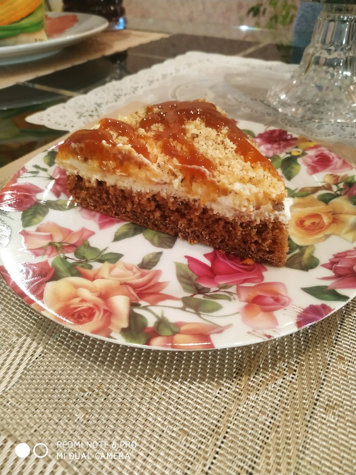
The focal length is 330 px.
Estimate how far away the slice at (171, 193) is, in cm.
17.3
